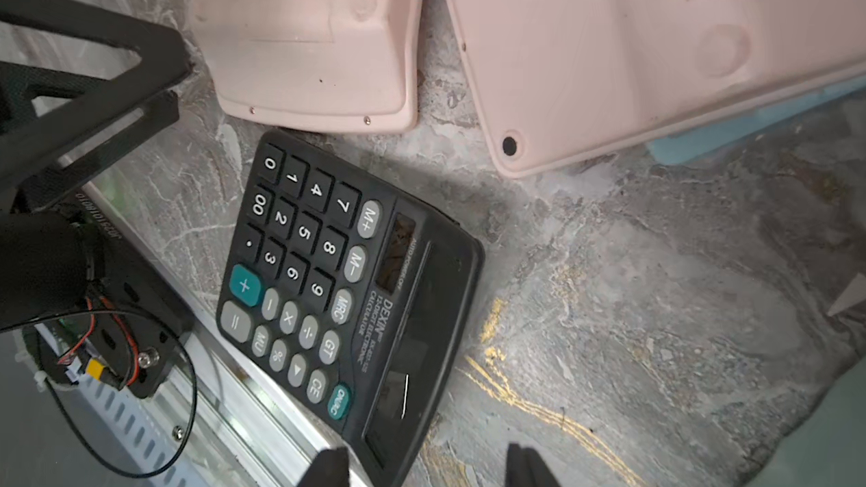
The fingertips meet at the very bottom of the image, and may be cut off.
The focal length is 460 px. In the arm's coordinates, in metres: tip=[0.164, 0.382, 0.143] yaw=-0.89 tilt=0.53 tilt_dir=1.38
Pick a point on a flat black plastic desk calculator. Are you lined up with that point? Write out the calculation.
Flat black plastic desk calculator: pixel (350, 302)
Where the gripper would land: (530, 308)
Offset right in the picture ~ -0.082 m
Offset up in the picture ~ 0.001 m
Picture right, in the arm's axes = (cos(yaw), sin(yaw)) = (cos(-0.89), sin(-0.89)) = (0.629, -0.777)
Picture up, in the arm's axes = (-sin(yaw), cos(yaw)) = (0.777, 0.629)
Move = offset right * picture right + offset up * picture up = -0.082 * (0.629, -0.777) + 0.001 * (0.777, 0.629) = (-0.051, 0.064) m
Target = tip + move = (0.164, 0.382) + (-0.051, 0.064) = (0.113, 0.446) m
Distance to move = sqrt((-0.051)**2 + 0.064**2) = 0.082 m
Lined up (within 0.02 m)? 0.082 >= 0.02, so no
